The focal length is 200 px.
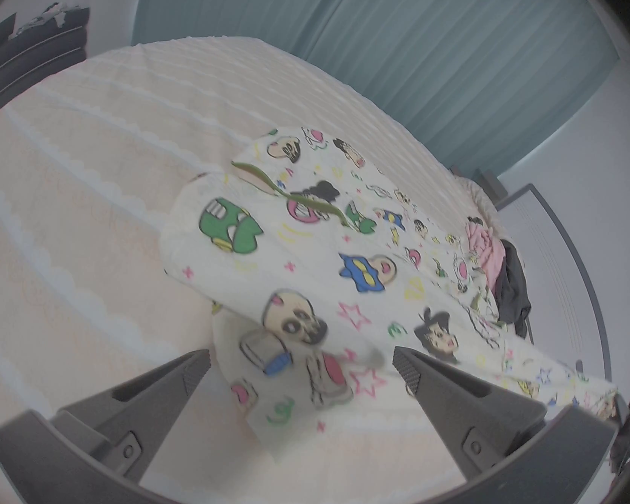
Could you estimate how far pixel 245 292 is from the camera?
0.12 metres

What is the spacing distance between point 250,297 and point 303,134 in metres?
0.23

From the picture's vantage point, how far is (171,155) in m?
0.15

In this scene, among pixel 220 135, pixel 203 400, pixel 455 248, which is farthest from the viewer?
pixel 455 248

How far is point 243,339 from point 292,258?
7.0cm

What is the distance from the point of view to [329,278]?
157 millimetres

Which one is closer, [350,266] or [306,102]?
[350,266]

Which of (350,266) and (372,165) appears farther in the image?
(372,165)

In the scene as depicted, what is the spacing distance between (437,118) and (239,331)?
162.6cm

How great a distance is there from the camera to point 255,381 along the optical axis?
0.338 feet

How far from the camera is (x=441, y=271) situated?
292 mm

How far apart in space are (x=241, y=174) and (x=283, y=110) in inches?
8.40

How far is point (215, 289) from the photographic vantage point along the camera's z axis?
12.0 centimetres

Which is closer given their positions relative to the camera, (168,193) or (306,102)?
(168,193)

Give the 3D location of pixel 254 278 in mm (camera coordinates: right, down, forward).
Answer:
(-42, 18, 131)

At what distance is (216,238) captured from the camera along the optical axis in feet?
0.43

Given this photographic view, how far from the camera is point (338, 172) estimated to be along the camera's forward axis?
0.27 m

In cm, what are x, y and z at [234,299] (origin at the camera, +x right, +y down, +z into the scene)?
(-5.3, 3.2, 12.1)

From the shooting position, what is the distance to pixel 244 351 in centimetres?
10.9

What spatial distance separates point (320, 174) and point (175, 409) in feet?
0.86

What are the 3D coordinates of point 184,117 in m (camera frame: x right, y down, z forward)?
(-0.158, -0.170, 0.182)

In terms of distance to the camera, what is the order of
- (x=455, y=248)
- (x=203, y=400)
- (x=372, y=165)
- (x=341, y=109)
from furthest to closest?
(x=341, y=109)
(x=455, y=248)
(x=372, y=165)
(x=203, y=400)

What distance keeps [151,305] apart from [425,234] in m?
0.41
